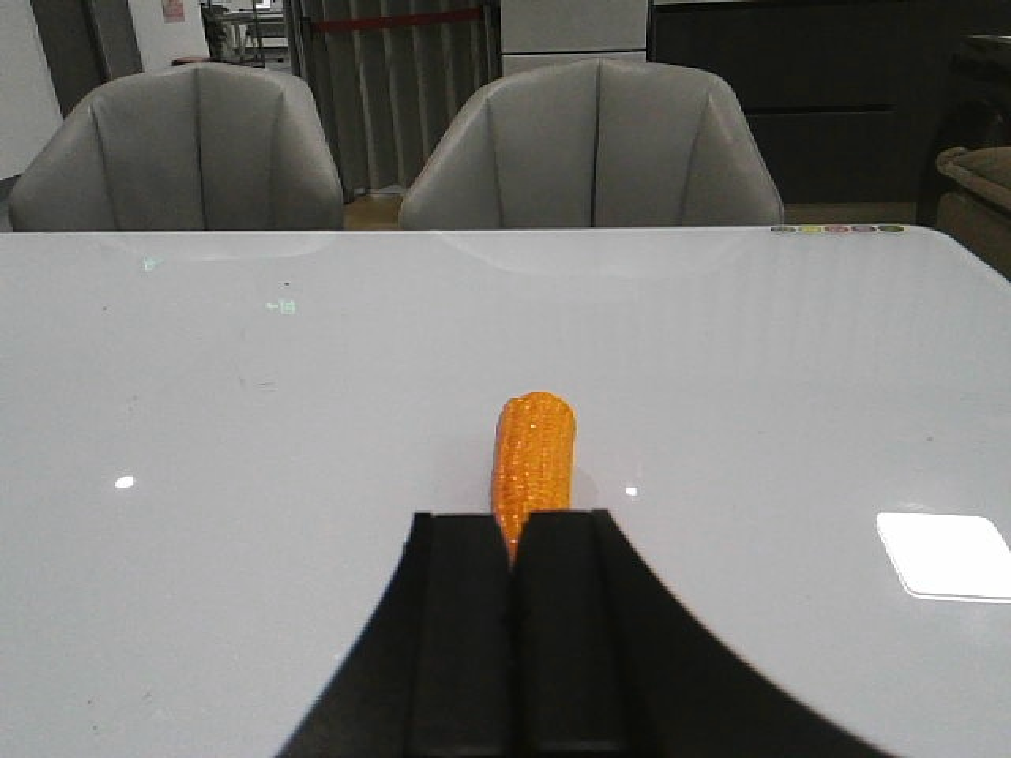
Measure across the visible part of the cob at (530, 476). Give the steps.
Real size ≈ 4.1 cm
Opposite edges: (492, 474), (572, 479)
Apparent size = √((572 - 492)² + (479 - 474)²) = 80 px
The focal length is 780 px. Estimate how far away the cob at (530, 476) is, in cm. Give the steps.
Distance = focal length · real size / apparent size = 780 · 4.1 / 80 = 40.0 cm
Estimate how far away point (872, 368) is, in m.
0.556
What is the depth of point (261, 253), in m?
0.856
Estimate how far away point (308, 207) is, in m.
1.145
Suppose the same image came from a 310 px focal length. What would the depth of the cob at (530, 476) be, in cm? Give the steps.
Distance = focal length · real size / apparent size = 310 · 4.1 / 80 = 15.9 cm
